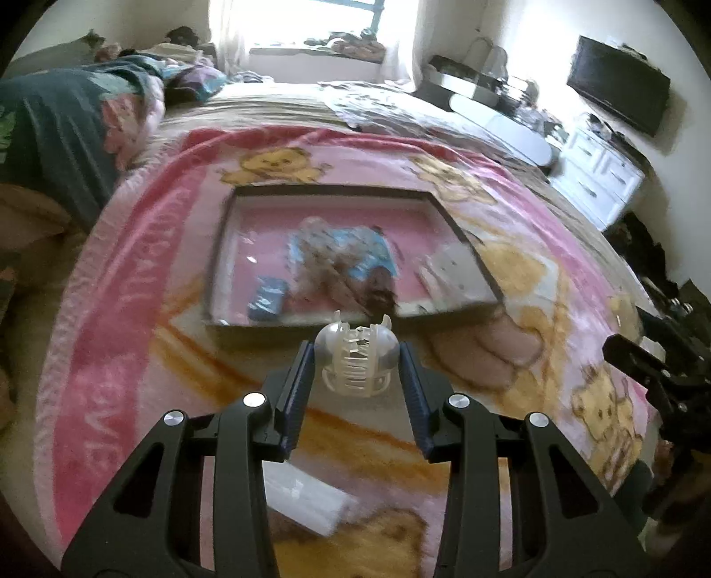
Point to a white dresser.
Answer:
(600, 178)

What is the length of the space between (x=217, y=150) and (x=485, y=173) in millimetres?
661

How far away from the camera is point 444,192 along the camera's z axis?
1.644ft

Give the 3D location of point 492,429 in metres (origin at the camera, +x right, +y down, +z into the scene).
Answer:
(0.039, 0.041, 0.062)

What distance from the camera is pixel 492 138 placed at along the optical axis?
102.3cm

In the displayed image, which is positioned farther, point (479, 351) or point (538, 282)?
point (538, 282)

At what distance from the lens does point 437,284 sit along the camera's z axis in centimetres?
29.0

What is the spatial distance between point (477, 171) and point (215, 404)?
2.458 ft

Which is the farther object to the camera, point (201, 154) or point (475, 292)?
point (201, 154)

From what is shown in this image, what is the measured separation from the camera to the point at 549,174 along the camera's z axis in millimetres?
1340

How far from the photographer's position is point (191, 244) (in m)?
0.30

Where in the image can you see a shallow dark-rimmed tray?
(331,191)

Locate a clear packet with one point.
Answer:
[307,498]

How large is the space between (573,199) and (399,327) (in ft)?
5.47

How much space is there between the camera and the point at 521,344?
0.923 ft

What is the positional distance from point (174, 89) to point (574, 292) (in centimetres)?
139.0

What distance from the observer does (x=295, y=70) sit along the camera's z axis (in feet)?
6.45

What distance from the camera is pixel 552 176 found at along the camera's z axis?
1.32 metres

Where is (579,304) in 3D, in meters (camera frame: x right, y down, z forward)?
(0.393, 0.037, 0.359)

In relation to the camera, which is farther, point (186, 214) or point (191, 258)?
point (186, 214)
